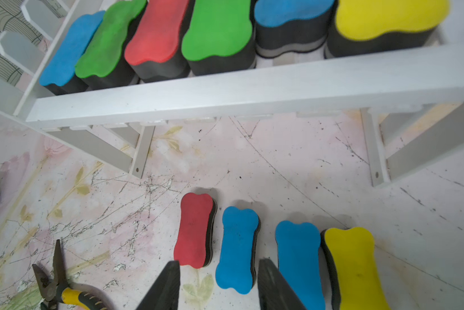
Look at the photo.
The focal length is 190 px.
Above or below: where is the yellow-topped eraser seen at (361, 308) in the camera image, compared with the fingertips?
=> Below
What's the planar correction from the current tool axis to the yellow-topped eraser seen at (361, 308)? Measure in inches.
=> 4.3 in to the right, 2.8 in down
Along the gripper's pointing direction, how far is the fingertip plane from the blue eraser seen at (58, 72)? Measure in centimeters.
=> 8.5 cm
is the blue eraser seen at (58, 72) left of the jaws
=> Yep
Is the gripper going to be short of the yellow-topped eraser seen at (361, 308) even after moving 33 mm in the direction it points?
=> Nope
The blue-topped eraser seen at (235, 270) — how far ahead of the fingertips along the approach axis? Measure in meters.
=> 0.056 m
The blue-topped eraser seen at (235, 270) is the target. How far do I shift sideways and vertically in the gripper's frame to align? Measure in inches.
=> 0.7 in to the right, 3.1 in down
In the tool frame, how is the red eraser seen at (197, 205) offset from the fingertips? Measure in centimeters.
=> 2.3 cm to the left, 4.9 cm down, 10.9 cm forward
